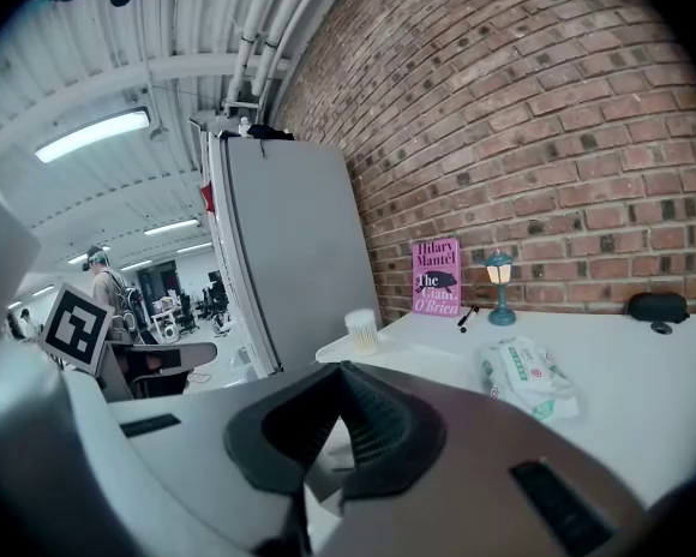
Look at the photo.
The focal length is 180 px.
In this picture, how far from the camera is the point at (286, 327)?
about 57.7 cm
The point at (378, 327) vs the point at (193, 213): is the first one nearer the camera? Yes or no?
yes
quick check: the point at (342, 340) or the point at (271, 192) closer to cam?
the point at (342, 340)
